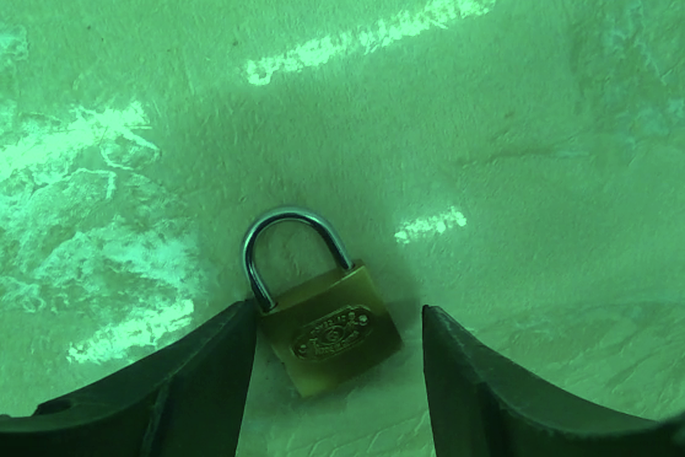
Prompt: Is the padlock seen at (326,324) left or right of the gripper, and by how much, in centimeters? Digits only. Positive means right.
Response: -0.3

